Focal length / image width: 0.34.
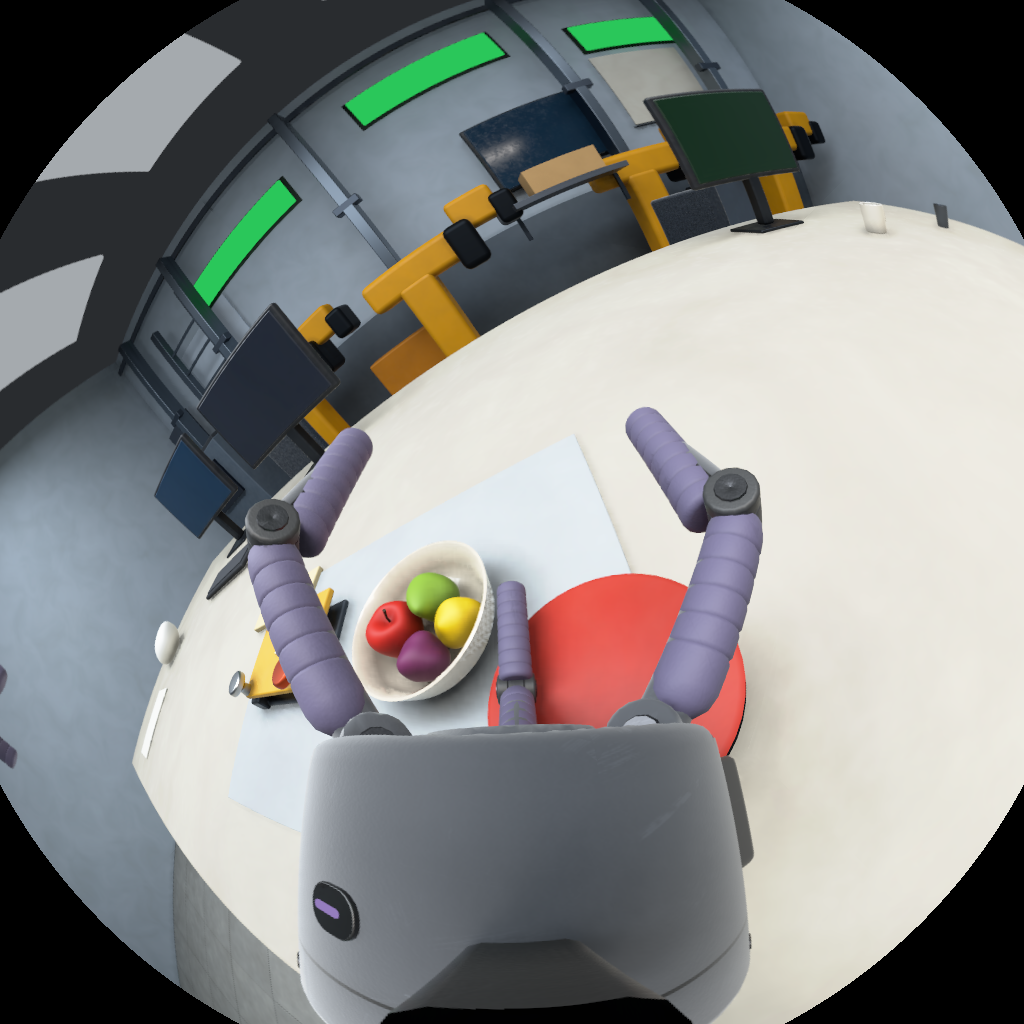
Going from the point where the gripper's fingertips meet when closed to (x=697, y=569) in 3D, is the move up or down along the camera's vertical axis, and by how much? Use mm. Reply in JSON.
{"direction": "down", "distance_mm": 17}

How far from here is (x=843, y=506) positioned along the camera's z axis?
6.56 inches

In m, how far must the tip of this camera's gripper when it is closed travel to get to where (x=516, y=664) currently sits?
0.067

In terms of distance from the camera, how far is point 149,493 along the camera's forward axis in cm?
261.3

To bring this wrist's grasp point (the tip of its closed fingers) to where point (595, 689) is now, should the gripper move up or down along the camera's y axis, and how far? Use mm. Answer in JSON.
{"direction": "down", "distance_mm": 75}

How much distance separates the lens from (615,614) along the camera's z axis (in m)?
0.141

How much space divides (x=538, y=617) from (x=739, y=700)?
9.8 centimetres

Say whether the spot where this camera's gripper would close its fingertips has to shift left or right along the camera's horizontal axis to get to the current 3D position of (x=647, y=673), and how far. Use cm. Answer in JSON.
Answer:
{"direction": "right", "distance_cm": 5.5}

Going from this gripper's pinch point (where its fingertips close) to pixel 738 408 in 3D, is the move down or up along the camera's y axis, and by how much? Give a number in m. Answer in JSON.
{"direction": "up", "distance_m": 0.095}

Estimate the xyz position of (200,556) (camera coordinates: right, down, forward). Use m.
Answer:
(-3.877, 0.554, 3.109)

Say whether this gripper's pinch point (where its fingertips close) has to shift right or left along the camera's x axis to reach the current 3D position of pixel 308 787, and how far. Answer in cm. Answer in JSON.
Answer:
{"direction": "left", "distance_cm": 2.9}

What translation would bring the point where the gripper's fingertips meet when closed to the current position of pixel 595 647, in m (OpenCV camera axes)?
(0.038, 0.062, 0.005)

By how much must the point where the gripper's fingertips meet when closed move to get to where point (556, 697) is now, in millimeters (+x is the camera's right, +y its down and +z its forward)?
(22, 81, -1)

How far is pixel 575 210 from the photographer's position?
218.6 centimetres

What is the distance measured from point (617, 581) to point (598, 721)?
0.206ft

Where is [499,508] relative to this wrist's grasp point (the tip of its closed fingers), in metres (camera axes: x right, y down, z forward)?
(-0.010, 0.002, 0.244)

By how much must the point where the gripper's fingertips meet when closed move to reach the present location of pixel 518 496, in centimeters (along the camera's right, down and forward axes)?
(1.0, -1.1, 24.0)

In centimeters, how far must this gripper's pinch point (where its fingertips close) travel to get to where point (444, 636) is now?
16.2

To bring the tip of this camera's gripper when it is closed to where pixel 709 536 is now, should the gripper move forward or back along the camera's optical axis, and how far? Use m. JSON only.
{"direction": "back", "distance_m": 0.064}

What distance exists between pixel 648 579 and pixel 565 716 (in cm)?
6.8
